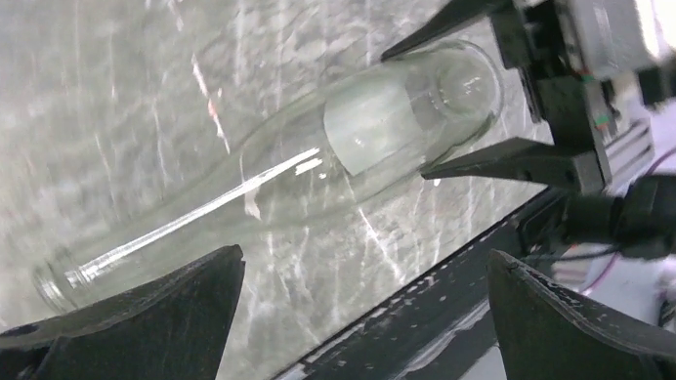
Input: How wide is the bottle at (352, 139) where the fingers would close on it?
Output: Looks like 6.8 cm.
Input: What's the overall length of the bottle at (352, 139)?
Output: close to 38.6 cm
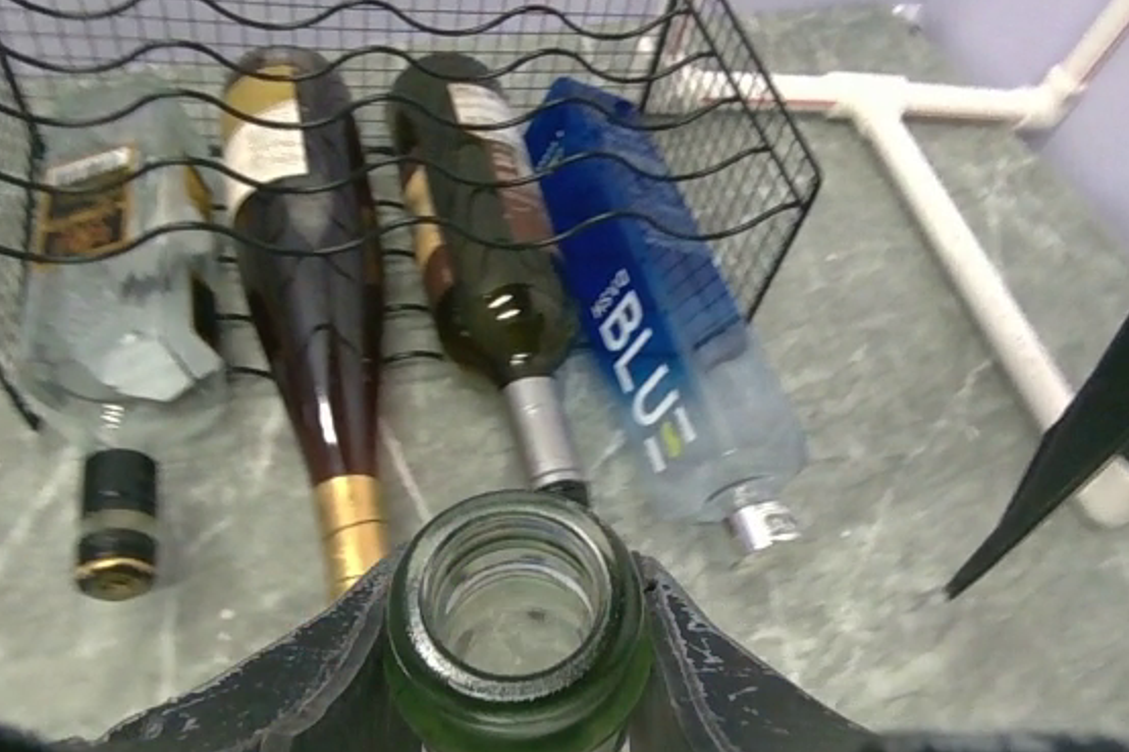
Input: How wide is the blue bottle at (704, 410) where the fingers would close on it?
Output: Looks like 7.7 cm.
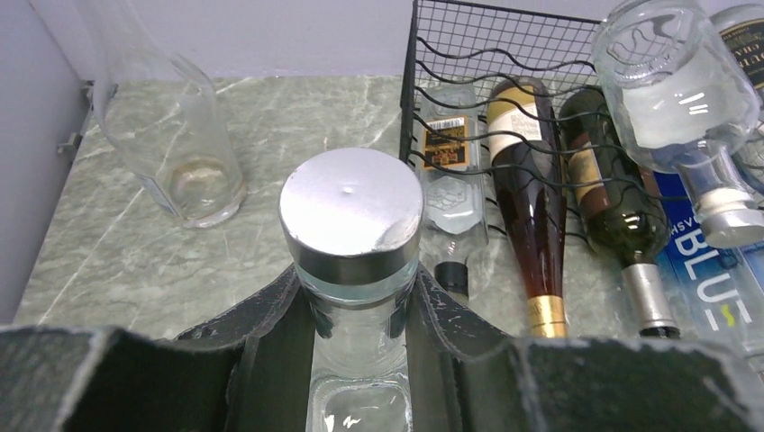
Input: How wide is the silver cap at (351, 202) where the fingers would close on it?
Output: Looks like 3.1 cm.
